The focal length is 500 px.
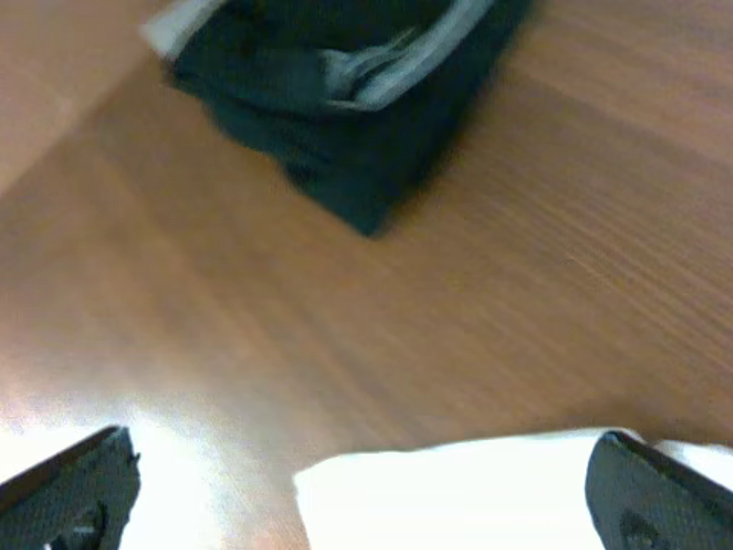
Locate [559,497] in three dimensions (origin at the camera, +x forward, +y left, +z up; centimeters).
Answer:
(24.7, -9.7, -11.1)

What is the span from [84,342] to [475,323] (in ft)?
1.049

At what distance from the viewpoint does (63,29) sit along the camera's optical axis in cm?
49.6

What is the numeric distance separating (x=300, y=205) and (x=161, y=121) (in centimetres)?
22.0

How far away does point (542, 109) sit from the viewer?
35.5cm

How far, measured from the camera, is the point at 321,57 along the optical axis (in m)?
0.353

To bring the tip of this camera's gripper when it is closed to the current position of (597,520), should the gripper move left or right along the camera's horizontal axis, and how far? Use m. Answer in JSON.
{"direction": "right", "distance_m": 0.044}

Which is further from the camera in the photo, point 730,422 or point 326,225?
point 326,225

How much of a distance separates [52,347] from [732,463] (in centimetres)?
47.7

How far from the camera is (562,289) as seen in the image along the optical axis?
0.295m

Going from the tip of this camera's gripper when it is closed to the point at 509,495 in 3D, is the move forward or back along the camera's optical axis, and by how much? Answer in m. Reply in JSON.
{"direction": "forward", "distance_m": 0.162}

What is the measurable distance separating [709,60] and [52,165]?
0.614m

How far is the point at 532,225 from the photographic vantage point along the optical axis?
1.048 ft

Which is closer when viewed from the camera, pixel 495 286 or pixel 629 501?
pixel 629 501

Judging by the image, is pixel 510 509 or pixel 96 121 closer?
pixel 510 509

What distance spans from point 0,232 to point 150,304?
0.830 feet

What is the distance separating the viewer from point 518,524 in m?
0.250

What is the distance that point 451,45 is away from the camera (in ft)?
1.209

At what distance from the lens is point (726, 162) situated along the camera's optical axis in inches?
11.57

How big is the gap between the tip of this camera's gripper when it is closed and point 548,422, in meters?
0.203

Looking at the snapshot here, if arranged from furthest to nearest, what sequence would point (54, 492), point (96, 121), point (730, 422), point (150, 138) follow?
point (96, 121) > point (150, 138) > point (730, 422) > point (54, 492)

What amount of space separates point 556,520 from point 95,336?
36.4cm

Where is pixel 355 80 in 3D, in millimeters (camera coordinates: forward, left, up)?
(351, 8, 138)

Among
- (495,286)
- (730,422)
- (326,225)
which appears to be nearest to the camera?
(730,422)

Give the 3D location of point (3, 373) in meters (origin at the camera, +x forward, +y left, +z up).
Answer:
(0.425, 0.316, -0.086)

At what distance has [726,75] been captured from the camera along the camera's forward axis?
0.318 m

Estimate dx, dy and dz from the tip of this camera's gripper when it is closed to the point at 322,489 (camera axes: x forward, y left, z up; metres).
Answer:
(0.196, 0.025, -0.092)
